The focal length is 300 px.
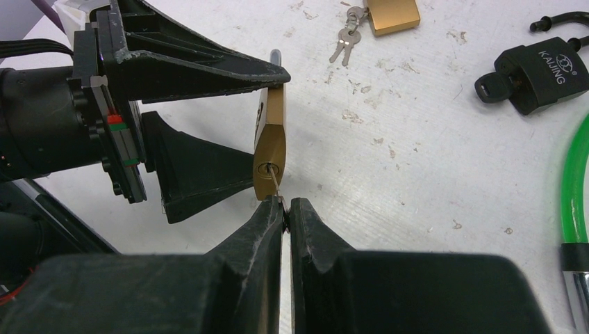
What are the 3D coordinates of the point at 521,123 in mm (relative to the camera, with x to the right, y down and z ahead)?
(197, -37, 256)

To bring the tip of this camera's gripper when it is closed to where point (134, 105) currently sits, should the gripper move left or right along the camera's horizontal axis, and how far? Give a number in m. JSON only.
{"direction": "left", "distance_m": 0.075}

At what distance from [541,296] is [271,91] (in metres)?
0.240

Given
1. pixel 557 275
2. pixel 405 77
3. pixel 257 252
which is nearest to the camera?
pixel 257 252

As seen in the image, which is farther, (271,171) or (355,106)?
(355,106)

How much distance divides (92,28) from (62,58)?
0.980ft

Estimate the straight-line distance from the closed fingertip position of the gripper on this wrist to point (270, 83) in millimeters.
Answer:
63

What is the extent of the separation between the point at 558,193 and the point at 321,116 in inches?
7.96

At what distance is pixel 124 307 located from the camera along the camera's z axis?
0.030m

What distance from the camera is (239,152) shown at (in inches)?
8.52

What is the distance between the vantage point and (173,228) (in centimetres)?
28.9

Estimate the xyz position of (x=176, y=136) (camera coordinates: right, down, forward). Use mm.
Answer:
(-85, -22, 221)

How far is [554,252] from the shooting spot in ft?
0.730

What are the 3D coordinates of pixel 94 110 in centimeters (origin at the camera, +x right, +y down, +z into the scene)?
(-8.9, -2.5, 13.4)

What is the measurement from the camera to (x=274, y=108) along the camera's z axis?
15.6cm

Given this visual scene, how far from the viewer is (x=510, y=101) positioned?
10.34 inches

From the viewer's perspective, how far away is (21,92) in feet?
0.479

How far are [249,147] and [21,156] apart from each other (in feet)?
0.580

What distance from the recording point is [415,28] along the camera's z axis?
30.6cm

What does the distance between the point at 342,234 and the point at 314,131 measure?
0.099 metres

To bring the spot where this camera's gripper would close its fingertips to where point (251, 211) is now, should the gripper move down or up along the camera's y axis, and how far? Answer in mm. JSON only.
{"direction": "down", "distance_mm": 23}

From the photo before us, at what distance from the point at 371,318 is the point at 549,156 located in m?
0.295

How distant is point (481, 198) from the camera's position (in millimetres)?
243

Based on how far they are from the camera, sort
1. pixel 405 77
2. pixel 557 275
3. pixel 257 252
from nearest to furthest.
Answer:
pixel 257 252 < pixel 557 275 < pixel 405 77

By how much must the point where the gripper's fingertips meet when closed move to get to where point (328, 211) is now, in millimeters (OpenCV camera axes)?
(34, 21, 115)

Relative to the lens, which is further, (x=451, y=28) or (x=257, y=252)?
(x=451, y=28)

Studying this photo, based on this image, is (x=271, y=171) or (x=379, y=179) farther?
(x=379, y=179)
